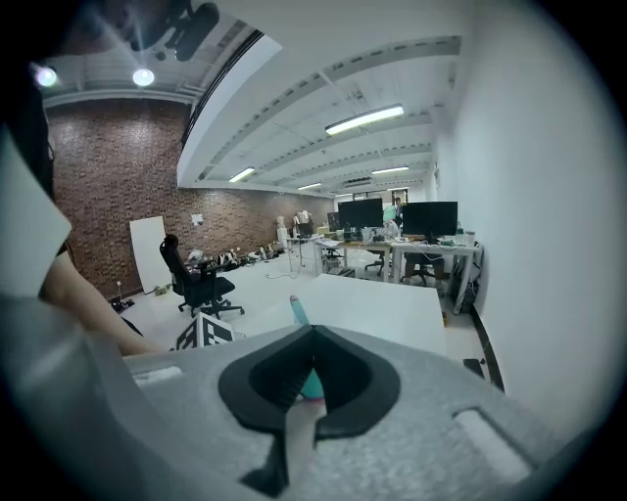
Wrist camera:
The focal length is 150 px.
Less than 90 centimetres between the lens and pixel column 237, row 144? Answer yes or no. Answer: no
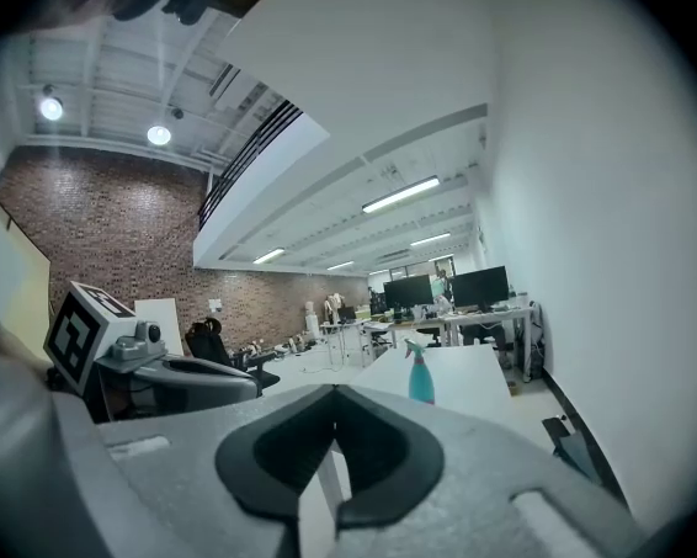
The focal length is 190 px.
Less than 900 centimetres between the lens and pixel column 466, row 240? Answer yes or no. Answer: yes
